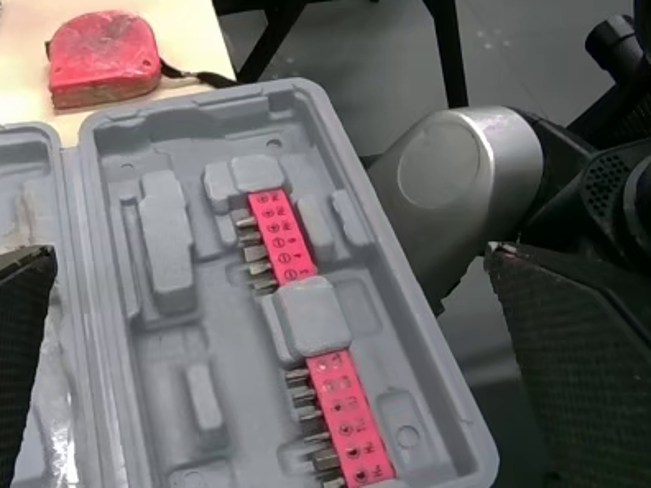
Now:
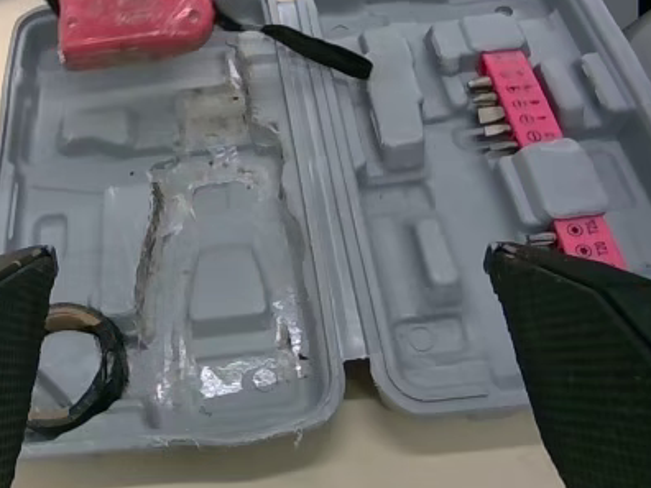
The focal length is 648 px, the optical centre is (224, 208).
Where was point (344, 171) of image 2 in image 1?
[116, 324]
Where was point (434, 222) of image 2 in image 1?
[203, 366]
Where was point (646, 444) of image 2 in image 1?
on the gripper
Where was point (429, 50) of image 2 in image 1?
[203, 191]
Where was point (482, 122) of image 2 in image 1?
[248, 260]
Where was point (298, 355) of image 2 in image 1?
out of view
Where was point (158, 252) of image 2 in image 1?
out of view
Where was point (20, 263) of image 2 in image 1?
on the gripper
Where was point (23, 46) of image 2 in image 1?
out of view
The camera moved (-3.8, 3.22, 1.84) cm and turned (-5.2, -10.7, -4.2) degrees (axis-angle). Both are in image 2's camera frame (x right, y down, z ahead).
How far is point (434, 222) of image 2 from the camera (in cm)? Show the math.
Same point in image 1: (203, 366)
Lens distortion: small
With the camera's turn undone = (203, 366) rotated by (5.2, 10.7, 4.2) degrees = (315, 308)
Parallax in x = 315 - 434 = -119 px
Pixels from centre = 315 - 224 = 91 px
Depth = (focal length × move right - pixels from centre × move ahead) / parallax = (648 × (-3.8) - 91 × 1.84) / (-119) = (-2462.4 - 167.44) / (-119) = -2629.84 / (-119) = 22.1 cm
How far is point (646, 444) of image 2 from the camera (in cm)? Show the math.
Same point in image 1: it moves with the camera, so can't triangulate
Depth ≈ 6.6 cm
